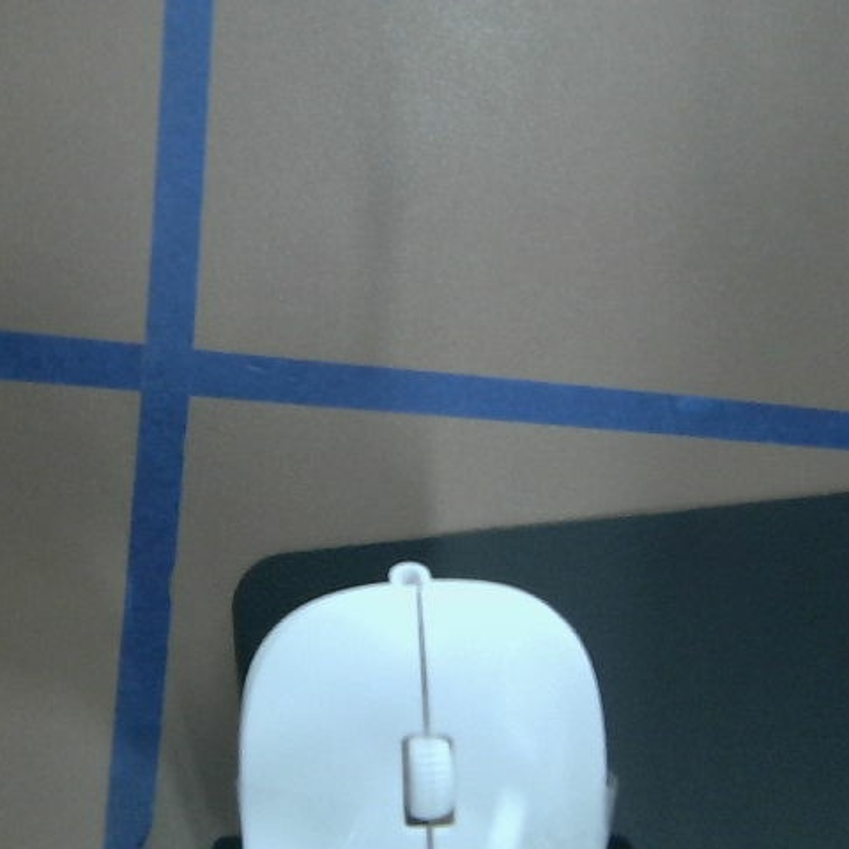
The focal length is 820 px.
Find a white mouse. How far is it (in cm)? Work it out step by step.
Pixel: (421, 711)
Edges: (243, 705), (600, 705)
Apparent size = 600 - 243 = 357 px
True size ≈ 5.4 cm
Depth = focal length × true size / apparent size = 820 × 5.4 / 357 = 12.4 cm
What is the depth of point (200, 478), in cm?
17.8
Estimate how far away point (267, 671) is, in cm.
12.1
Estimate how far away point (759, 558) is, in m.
0.209
